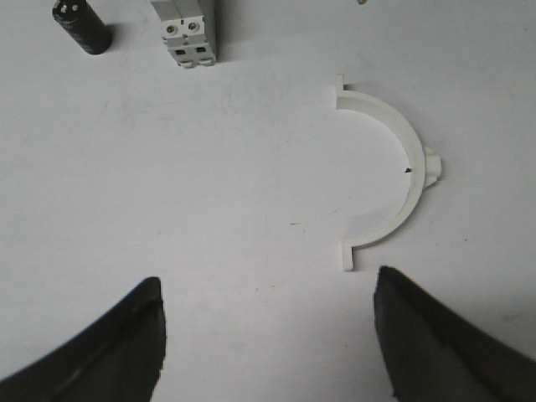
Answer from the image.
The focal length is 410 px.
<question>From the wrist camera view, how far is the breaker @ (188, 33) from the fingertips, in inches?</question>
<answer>10.7 inches</answer>
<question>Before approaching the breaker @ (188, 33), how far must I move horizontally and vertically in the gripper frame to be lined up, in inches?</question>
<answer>left 2.6 inches, up 2.8 inches</answer>
